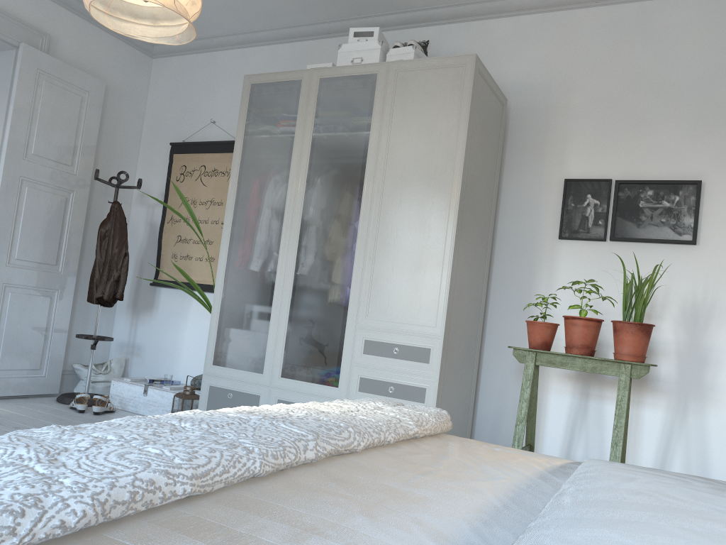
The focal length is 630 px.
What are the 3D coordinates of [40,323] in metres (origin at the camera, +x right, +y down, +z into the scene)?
(-2.25, 0.28, 4.39)

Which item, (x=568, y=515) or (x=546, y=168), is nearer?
(x=568, y=515)

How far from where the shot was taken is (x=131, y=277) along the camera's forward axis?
502 centimetres

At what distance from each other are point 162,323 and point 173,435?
13.5ft

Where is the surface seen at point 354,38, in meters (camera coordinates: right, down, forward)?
(-0.05, -1.41, 3.62)

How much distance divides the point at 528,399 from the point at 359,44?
215cm

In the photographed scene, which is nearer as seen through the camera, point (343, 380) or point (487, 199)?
point (343, 380)

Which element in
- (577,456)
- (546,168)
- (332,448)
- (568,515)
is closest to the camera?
(568,515)

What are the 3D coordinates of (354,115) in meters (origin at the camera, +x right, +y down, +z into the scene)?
(-0.09, -1.72, 6.41)

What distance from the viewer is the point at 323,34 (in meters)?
4.39

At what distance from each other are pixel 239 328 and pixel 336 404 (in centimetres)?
519

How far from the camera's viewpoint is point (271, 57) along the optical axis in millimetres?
4622

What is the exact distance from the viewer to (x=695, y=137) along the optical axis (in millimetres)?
3274

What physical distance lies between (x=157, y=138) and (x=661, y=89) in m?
3.67

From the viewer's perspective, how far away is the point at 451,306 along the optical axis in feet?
10.0

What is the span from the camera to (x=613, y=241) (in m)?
3.40

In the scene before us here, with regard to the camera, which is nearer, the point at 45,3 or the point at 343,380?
the point at 343,380

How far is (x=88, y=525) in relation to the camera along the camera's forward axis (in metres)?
0.62

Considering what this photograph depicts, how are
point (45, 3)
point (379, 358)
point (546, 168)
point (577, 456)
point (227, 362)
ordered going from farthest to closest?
point (227, 362) > point (45, 3) > point (546, 168) > point (577, 456) > point (379, 358)

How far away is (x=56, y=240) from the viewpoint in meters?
4.45

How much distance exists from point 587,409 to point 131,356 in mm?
3397

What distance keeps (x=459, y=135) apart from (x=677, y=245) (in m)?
1.28

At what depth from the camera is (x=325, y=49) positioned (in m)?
4.41
